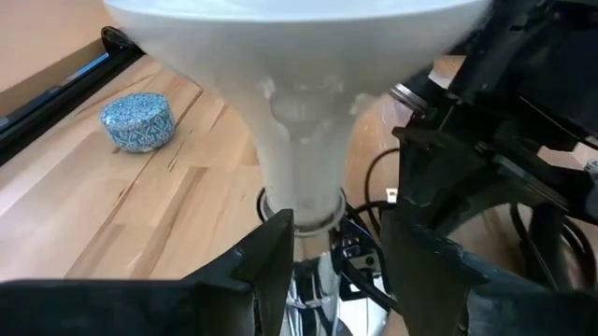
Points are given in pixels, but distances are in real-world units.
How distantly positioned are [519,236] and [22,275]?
1.156 feet

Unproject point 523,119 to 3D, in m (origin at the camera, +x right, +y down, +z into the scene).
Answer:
(0.104, -0.024, 0.140)

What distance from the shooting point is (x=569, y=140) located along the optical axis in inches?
5.27

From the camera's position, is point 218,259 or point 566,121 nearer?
point 218,259

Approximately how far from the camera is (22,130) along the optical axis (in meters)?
0.315

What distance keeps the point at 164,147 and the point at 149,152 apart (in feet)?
0.051

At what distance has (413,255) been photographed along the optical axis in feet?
0.252

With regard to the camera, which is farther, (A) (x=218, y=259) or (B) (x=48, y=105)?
(B) (x=48, y=105)

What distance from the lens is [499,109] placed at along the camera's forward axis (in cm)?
14.4

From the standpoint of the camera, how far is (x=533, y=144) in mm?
149

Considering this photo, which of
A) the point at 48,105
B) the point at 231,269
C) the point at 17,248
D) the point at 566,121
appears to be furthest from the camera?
the point at 48,105

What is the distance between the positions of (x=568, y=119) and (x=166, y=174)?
285 mm

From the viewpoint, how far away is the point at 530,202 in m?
0.163

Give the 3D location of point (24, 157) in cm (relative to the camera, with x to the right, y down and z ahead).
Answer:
(-27.4, -1.3, 29.7)

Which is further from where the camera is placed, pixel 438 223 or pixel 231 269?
pixel 438 223

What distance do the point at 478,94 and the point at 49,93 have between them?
1.560 feet

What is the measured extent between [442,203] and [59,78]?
512 mm

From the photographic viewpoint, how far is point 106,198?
0.258 m

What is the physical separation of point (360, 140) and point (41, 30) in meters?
0.587

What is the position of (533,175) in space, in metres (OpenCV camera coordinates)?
(0.116, 0.003, 0.149)

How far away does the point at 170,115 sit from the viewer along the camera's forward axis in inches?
12.01

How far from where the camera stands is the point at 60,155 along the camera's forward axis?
30.0 cm

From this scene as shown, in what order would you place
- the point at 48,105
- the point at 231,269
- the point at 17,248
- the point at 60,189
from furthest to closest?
the point at 48,105 > the point at 60,189 > the point at 17,248 > the point at 231,269
